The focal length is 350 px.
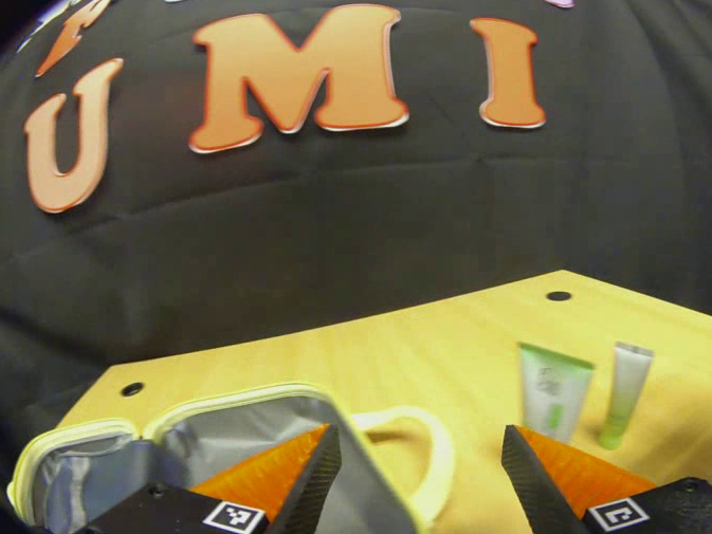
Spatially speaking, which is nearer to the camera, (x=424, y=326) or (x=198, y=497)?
(x=198, y=497)

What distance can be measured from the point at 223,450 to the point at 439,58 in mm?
756

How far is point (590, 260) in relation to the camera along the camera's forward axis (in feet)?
2.210

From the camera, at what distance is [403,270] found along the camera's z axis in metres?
0.636

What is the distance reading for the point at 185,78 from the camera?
44.9 cm

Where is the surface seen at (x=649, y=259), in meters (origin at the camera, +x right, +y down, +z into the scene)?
(0.772, -0.036, 0.641)

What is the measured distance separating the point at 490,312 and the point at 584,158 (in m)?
0.461

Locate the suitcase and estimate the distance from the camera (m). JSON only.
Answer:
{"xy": [377, 523], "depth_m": 0.186}

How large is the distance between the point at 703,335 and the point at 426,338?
47.4 cm

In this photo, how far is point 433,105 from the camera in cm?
53.1

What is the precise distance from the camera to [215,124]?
0.492 metres

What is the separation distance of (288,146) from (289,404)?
1.462ft

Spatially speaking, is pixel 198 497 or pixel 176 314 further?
pixel 176 314

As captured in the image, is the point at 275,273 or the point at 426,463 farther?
the point at 275,273

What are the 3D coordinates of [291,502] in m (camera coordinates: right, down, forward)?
(-0.024, 0.079, 0.076)

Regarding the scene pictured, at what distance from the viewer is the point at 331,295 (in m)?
0.636

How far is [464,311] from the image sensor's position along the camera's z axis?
1.954ft

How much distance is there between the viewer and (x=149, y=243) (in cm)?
54.8
